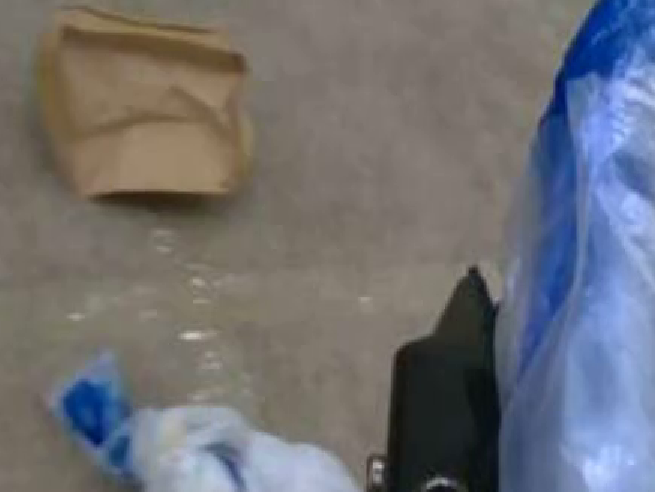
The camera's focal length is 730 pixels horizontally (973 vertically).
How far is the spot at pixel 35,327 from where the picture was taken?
509 millimeters
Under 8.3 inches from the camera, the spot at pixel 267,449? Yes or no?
No
